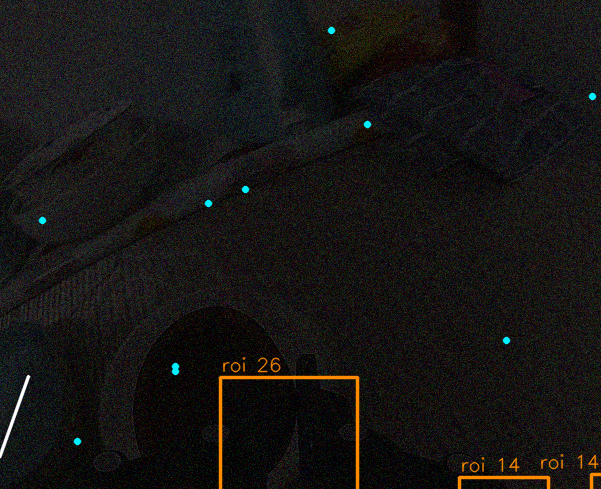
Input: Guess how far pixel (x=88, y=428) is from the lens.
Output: 19.3 centimetres
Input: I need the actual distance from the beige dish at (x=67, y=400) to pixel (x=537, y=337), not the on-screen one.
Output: 32.6 centimetres
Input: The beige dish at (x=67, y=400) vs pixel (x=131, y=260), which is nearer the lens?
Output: the beige dish at (x=67, y=400)
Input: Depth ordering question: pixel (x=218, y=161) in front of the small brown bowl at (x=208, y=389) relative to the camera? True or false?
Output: false
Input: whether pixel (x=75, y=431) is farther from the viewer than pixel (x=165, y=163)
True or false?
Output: false
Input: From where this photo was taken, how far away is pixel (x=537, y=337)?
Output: 19.9 centimetres
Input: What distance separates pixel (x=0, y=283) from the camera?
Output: 30.4 centimetres
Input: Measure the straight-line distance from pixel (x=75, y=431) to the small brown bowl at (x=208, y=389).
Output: 14.0 centimetres
